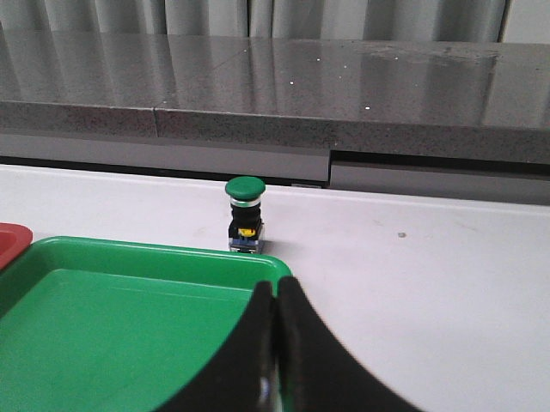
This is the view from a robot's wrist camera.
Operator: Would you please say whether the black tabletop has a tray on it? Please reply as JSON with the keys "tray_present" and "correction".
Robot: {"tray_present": true, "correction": "The tabletop is white, not black."}
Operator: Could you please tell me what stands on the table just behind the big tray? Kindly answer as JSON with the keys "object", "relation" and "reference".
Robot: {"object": "small dark cylindrical item with a round green top", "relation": "just behind", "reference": "big tray"}
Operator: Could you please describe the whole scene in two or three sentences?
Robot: A green tray sits on a white table, with part of a red object at the left edge and a small dark cylindrical item with a green top behind the tray. Further back is a shiny grey stone-like surface with light curtains or panels above it. The black tip of the gripper reaches in from the bottom of the picture.
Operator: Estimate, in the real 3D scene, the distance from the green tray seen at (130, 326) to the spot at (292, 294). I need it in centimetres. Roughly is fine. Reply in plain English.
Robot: Best guess: 28 cm.
